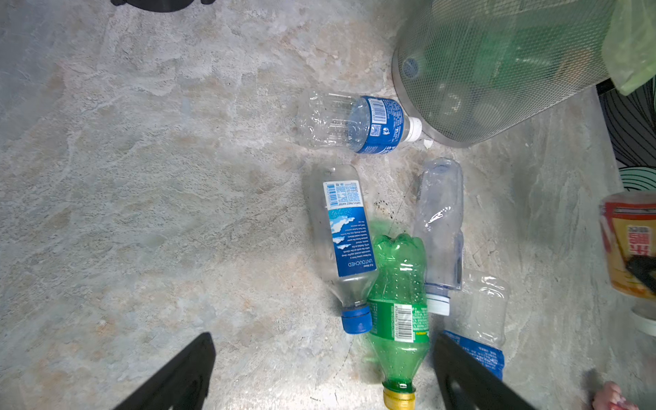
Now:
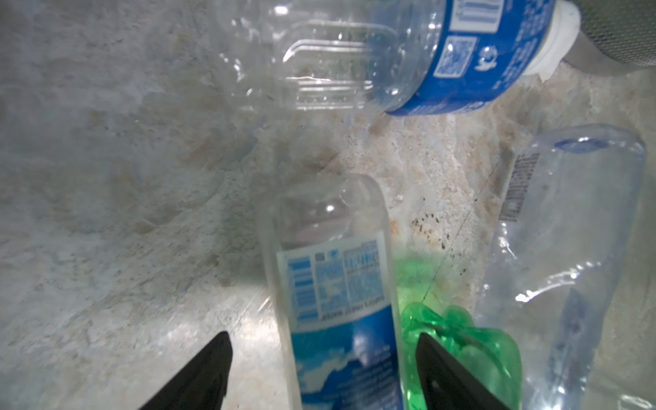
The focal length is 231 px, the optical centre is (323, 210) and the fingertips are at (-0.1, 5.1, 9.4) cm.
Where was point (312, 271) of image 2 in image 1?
[335, 189]
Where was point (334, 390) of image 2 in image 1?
[344, 231]
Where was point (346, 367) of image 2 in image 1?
[348, 223]
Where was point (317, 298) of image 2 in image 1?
[337, 198]
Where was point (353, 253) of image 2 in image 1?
[348, 185]
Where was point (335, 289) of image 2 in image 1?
[343, 195]
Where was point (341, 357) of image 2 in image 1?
[346, 219]
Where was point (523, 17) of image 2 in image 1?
[394, 120]
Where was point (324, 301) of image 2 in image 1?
[339, 199]
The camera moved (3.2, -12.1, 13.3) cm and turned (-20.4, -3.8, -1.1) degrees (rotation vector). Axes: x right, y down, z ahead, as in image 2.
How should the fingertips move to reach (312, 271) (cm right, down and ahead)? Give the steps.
In image 1: (335, 189)
Lens distortion: small
Without the rotation = (335, 189) rotated by (20.4, 3.8, 1.1) degrees = (354, 99)
Disparity in y = 99 - 271 = -172 px
Pixels from centre = 99 - 210 = -111 px
Depth = (focal length * move down - pixels from centre * move ahead) / disparity = (231 * (-12.1) - (-111) * 13.3) / (-172) = (-2795.1 - (-1476.3)) / (-172) = -1318.8 / (-172) = 7.7 cm
Right of the camera = (x - centre x) * depth / focal length = (312 - 323) * 7.7 / 231 = -0.4 cm
Down from the camera = (y - centre y) * depth / focal length = (271 - 210) * 7.7 / 231 = 2.0 cm
Offset = (right, down, depth) - fingertips = (-0.4, 2.0, 7.7) - (-0.1, 5.1, 9.4) = (-0.3, -3.1, -1.7) cm
Between the fingers? no
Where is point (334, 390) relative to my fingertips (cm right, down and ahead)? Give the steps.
In image 1: (344, 231)
Lens distortion: small
Without the rotation = (344, 231) rotated by (20.4, 3.8, 1.1) degrees = (361, 148)
Disparity in y = 148 - 390 = -242 px
Pixels from centre = 148 - 210 = -62 px
Depth = (focal length * move down - pixels from centre * move ahead) / disparity = (231 * (-12.1) - (-62) * 13.3) / (-242) = (-2795.1 - (-824.6)) / (-242) = -1970.5 / (-242) = 8.1 cm
Right of the camera ≈ 0.4 cm
Down from the camera ≈ 5.9 cm
Offset = (right, down, depth) - fingertips = (0.4, 5.9, 8.1) - (-0.1, 5.1, 9.4) = (0.5, 0.8, -1.3) cm
Between the fingers? yes
